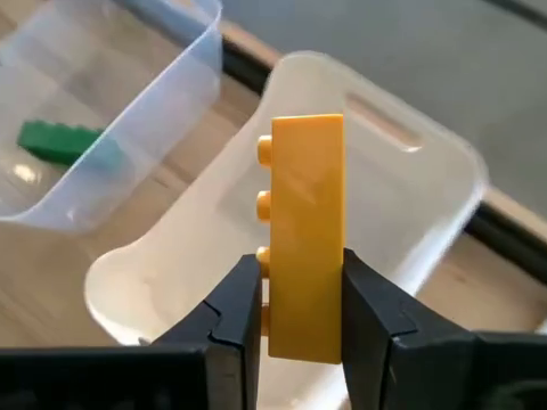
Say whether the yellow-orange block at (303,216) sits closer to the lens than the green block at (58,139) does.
Yes.

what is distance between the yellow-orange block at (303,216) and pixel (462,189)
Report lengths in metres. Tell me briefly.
Somewhere around 0.154 m.

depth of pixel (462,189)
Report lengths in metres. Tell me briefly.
About 0.213 m from the camera.

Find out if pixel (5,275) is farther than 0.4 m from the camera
No.

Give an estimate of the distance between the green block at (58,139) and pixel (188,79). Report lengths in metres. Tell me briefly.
About 0.105 m, straight-line.

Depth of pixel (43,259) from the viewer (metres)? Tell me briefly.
Approximately 0.268 m.

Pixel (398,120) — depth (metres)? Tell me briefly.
It's 0.230 m away.

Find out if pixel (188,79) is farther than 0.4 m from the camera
No.

